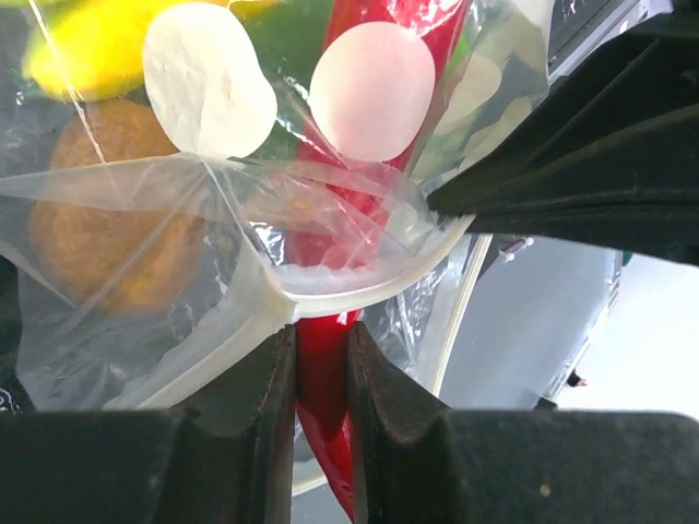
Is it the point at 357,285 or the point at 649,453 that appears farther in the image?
the point at 357,285

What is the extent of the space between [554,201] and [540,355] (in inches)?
24.48

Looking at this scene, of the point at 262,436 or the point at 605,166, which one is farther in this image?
the point at 605,166

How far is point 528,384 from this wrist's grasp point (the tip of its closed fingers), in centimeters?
62.9

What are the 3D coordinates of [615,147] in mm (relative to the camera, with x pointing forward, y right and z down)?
(112, 62, -26)

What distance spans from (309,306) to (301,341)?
0.034ft

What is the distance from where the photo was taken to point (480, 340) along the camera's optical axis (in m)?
0.516

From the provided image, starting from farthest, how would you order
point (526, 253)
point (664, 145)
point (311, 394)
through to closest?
1. point (526, 253)
2. point (311, 394)
3. point (664, 145)

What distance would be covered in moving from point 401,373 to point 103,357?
0.525 ft

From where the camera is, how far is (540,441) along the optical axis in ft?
0.107

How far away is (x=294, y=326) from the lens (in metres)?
0.124

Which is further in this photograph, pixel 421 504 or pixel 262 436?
pixel 262 436

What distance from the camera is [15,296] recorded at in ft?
0.584

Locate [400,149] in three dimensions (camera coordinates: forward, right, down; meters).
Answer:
(0.112, 0.012, -0.027)

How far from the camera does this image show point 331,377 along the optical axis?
0.406 feet

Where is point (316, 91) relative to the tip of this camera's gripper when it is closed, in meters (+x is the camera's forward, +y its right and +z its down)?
(-0.045, 0.002, -0.057)

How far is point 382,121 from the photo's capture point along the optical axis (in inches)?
4.26

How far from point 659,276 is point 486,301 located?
8.486ft

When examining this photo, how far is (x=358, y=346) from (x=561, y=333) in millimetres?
711

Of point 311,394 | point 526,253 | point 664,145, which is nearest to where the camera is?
point 664,145

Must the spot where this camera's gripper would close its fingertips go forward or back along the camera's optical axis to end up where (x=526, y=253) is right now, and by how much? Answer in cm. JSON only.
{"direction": "forward", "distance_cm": 38.8}

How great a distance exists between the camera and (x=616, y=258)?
84.2 centimetres

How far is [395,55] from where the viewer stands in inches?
4.05

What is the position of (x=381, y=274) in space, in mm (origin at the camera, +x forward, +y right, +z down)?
(132, 9, 4)

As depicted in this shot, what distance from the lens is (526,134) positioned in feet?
0.504

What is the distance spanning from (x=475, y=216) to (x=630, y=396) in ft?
8.237

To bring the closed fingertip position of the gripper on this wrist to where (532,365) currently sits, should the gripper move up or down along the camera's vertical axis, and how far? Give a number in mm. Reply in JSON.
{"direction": "down", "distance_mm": 128}
